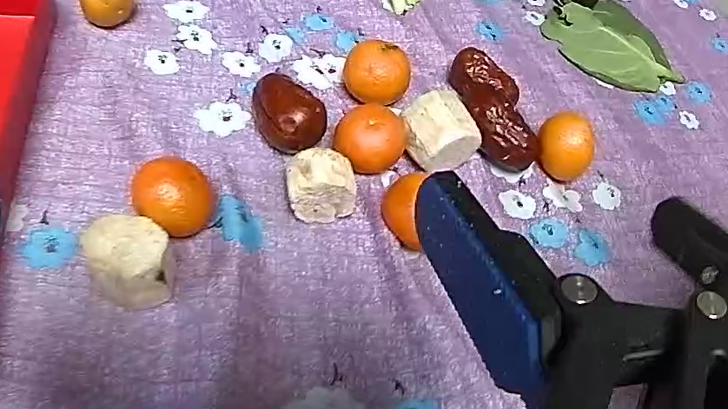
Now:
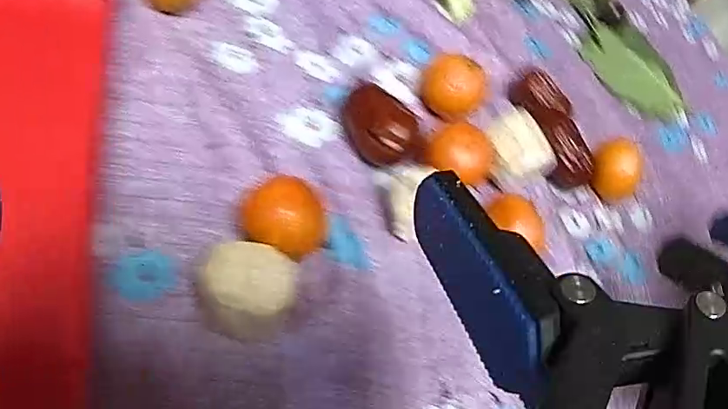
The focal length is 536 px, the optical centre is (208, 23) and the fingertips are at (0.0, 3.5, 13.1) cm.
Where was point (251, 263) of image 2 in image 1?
[122, 233]
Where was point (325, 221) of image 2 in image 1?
[217, 201]
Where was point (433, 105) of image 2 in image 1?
[353, 92]
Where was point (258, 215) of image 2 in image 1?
[140, 192]
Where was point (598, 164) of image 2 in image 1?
[540, 139]
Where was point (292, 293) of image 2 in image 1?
[162, 261]
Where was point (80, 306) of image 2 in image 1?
out of view
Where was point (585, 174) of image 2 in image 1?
[521, 150]
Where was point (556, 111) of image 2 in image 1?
[489, 89]
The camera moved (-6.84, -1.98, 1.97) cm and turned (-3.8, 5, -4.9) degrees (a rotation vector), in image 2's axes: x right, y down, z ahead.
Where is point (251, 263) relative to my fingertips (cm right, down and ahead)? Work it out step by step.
Same point in image 1: (122, 233)
Lens distortion: large, but it mostly cancels out here
Corrected for the turn = (122, 233) rotated by (3.8, -5, 4.9) degrees = (60, 187)
Disparity in x = 60 - 251 = -191 px
Pixels from centre = 60 - 208 = -148 px
Depth = (focal length * move right - pixels from centre * move ahead) / disparity = (536 * (-6.84) - (-148) * 1.97) / (-191) = (-3666.24 - (-291.56)) / (-191) = -3374.68 / (-191) = 17.7 cm
Right of the camera ~ 1.5 cm
Down from the camera ~ 8.6 cm
From the fingertips = (right, down, depth) - fingertips = (1.5, 8.6, 17.7) - (0.0, 3.5, 13.1) = (1.5, 5.1, 4.6) cm
Would the fingertips close on that exact spot? no
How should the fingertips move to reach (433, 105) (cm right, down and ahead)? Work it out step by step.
Same point in image 1: (353, 92)
Lens distortion: too large to triangulate
Depth ~ 25.8 cm
Right of the camera ~ 11.6 cm
Down from the camera ~ 4.3 cm
From the fingertips = (right, down, depth) - fingertips = (11.6, 4.3, 25.8) - (0.0, 3.5, 13.1) = (11.6, 0.8, 12.7) cm
Would the fingertips close on that exact spot? no
